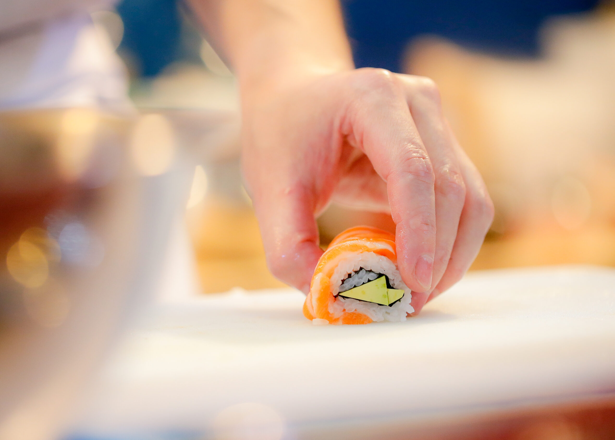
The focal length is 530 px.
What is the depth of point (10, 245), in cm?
20.4
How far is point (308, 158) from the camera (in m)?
0.254
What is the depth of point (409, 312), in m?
0.220
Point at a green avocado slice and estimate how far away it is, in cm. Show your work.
Pixel: (374, 293)
Edge pixels: (341, 293), (403, 293)
Apparent size = 403 - 341 = 62 px
Real size ~ 2.5 cm
Depth = focal length * real size / apparent size = 530 * 2.5 / 62 = 21.4 cm
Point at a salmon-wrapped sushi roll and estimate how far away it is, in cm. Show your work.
Pixel: (358, 280)
Edge pixels: (314, 322), (394, 247)
Apparent size = sqrt((394 - 314)**2 + (322 - 247)**2) = 110 px
Real size ~ 4.5 cm
Depth = focal length * real size / apparent size = 530 * 4.5 / 110 = 21.7 cm
